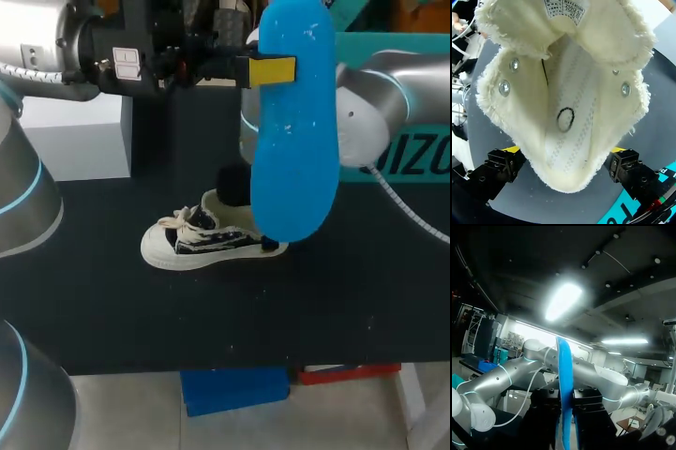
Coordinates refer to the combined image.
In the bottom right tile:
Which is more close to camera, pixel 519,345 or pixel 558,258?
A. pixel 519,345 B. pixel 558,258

B. pixel 558,258

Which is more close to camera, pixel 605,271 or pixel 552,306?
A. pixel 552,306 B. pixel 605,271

B. pixel 605,271

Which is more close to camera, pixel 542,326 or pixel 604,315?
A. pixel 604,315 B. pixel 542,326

A. pixel 604,315

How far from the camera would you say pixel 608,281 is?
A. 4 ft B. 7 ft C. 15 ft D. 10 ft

A. 4 ft

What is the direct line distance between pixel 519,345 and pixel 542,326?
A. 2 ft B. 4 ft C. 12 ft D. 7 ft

B. 4 ft

